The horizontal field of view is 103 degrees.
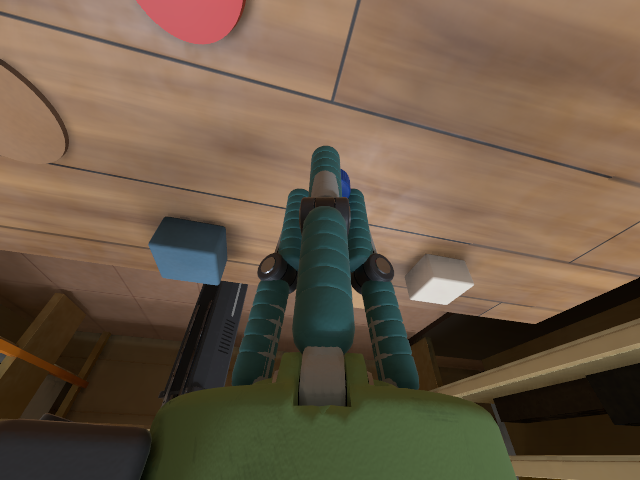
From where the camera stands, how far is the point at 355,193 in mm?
136

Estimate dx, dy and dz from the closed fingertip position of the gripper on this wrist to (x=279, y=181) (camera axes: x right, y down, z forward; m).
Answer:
(-0.044, -0.038, 0.125)

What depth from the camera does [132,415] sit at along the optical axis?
2435 millimetres

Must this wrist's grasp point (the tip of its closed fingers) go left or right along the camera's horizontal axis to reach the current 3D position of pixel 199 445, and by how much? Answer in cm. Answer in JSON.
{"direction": "left", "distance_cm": 2.1}

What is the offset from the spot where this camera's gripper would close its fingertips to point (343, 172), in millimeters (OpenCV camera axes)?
(9, -13, -1)

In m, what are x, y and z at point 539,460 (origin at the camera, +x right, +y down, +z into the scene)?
(1.171, 1.177, 1.364)

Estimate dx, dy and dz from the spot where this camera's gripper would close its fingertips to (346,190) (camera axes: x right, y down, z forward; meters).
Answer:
(0.011, -0.004, -0.002)

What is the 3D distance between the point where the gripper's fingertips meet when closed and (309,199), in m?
0.048

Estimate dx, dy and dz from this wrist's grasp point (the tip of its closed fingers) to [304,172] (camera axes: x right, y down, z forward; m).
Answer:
(-0.018, -0.044, 0.117)

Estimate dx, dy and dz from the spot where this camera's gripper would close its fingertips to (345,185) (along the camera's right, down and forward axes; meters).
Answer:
(0.010, -0.006, -0.004)

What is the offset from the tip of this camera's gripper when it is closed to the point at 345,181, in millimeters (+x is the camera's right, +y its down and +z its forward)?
(10, -8, -5)

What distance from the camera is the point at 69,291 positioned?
2080 mm

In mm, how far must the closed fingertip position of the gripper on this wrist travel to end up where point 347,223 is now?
52

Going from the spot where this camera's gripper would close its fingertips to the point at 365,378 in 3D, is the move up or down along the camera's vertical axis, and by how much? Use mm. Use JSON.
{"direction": "down", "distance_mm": 45}

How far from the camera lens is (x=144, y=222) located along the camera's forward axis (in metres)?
0.306

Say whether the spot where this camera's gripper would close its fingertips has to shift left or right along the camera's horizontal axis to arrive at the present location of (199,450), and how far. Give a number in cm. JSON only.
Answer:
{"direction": "left", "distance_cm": 2.1}

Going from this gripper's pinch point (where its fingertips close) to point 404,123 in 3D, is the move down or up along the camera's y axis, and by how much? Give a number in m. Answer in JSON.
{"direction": "up", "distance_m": 0.075}
